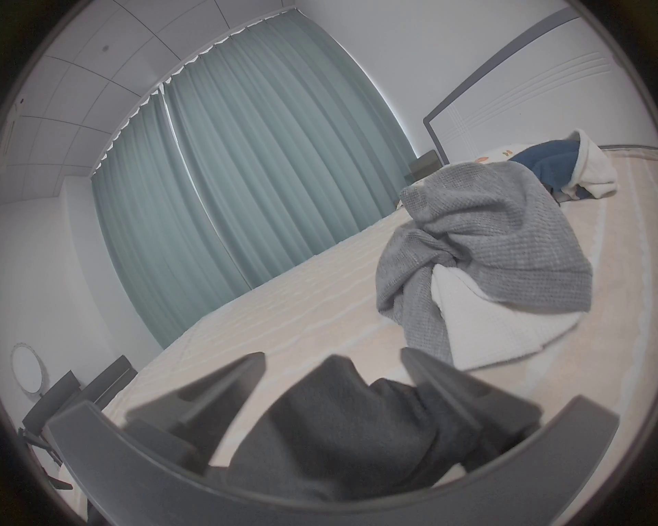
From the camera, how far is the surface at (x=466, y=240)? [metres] That's 0.110 metres.
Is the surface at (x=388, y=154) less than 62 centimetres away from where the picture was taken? no
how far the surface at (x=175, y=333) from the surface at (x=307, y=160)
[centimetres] roughly 217.8 centimetres
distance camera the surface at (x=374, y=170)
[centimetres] Maybe 125.6 centimetres.
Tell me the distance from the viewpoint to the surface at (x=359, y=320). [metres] 0.233 metres from the camera.
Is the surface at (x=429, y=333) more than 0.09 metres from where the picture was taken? yes
